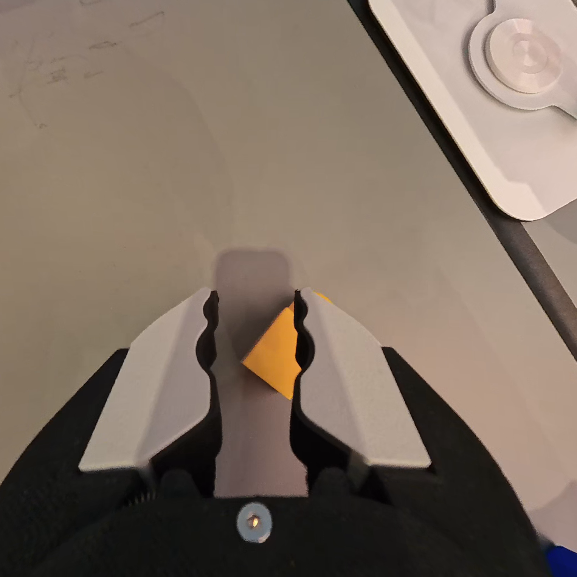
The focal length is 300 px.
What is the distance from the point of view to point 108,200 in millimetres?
188

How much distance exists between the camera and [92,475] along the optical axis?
54mm

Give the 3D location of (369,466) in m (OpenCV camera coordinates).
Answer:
(0.016, 0.037, 0.062)

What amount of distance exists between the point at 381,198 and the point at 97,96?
20.4cm

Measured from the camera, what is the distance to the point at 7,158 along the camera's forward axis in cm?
18.0

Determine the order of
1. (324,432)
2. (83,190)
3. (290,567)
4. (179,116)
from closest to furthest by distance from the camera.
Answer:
(290,567), (324,432), (83,190), (179,116)

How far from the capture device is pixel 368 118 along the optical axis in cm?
24.0

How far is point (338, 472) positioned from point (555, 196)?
0.285 m

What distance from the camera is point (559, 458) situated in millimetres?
211

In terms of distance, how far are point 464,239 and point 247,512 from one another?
9.31 inches

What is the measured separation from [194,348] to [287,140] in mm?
181

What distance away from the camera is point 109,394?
72 mm

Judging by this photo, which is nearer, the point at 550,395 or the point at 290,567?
the point at 290,567

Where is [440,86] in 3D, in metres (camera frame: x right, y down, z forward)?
(0.110, -0.148, 0.253)

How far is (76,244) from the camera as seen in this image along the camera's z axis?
0.178 m

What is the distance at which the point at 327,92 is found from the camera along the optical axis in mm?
237

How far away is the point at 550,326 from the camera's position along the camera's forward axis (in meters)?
0.232

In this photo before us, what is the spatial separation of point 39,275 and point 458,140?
29.8cm

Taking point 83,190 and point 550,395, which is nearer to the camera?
point 83,190

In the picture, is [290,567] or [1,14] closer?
[290,567]

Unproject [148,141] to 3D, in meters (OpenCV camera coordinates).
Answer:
(-0.094, -0.096, 0.201)

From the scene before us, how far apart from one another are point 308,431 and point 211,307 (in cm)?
6.5

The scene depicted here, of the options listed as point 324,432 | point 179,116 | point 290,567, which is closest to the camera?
point 290,567
